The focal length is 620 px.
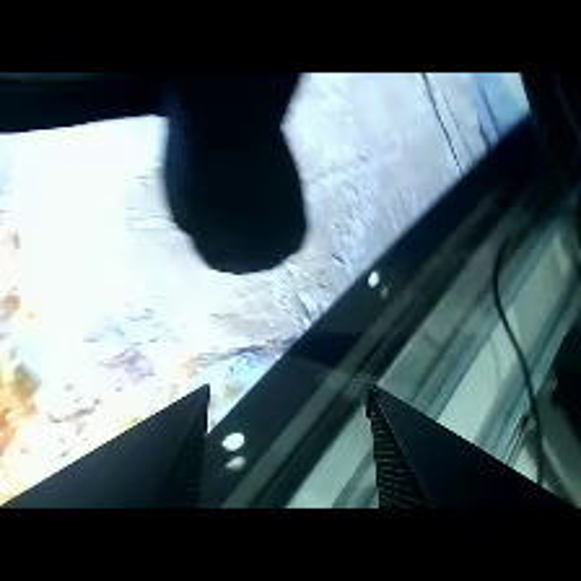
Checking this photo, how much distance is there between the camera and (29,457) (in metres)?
0.238

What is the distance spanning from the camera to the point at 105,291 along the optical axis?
0.268m

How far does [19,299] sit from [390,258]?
24.0cm

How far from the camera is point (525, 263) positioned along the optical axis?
525mm

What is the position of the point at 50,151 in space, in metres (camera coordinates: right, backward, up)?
(-0.092, -0.260, 0.062)

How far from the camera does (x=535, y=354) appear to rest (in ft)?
1.697

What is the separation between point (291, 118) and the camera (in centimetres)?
35.9

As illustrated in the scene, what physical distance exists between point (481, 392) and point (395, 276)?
4.76 inches

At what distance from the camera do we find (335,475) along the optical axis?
34.6 cm

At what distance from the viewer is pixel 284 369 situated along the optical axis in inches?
13.03

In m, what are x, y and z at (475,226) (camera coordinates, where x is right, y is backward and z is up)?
(0.158, -0.479, 0.057)

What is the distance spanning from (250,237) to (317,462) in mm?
127

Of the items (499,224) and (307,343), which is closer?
(307,343)

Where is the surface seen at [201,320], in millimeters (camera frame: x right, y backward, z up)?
(-34, -300, -9)

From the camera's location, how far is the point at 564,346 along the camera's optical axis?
0.549 m

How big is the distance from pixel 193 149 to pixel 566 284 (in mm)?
412

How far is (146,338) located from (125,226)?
0.051 meters

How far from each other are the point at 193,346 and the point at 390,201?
0.614ft

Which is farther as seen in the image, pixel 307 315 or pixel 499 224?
pixel 499 224

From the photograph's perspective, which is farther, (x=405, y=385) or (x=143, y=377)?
(x=405, y=385)

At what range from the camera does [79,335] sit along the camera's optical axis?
0.847 feet
